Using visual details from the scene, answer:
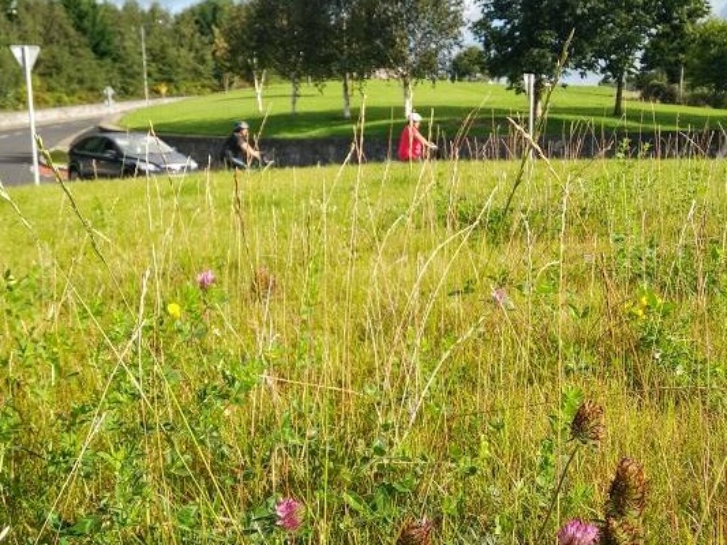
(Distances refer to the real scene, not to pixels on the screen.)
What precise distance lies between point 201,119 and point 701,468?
4918cm

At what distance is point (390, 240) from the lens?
217 inches

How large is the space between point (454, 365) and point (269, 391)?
2.11 ft

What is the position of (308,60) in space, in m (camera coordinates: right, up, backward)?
(-2.81, 10.84, -38.40)

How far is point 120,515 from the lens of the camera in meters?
1.51

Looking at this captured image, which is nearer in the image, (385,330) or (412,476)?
(412,476)

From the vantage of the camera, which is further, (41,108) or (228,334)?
(41,108)

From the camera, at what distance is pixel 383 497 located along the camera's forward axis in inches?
61.9

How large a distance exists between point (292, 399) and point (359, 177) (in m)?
0.88

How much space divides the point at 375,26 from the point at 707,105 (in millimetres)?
34742

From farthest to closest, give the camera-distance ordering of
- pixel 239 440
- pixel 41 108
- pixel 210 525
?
pixel 41 108
pixel 239 440
pixel 210 525

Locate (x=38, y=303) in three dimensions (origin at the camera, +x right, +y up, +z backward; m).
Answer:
(-1.65, -0.16, -3.71)

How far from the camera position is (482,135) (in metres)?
29.8

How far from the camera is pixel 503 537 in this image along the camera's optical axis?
63.4 inches

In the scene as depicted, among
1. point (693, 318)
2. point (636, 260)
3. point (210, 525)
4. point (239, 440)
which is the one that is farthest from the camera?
point (636, 260)

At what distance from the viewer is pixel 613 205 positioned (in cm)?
499

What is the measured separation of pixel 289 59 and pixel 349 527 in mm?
39534

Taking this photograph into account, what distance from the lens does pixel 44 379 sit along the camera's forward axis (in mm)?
2280

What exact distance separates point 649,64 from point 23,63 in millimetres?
35319

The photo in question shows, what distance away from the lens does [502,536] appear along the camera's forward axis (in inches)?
63.9

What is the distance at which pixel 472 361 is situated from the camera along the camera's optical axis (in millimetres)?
2755

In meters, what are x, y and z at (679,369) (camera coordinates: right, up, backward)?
(0.97, -0.30, -2.41)

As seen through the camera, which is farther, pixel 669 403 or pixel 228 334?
pixel 228 334
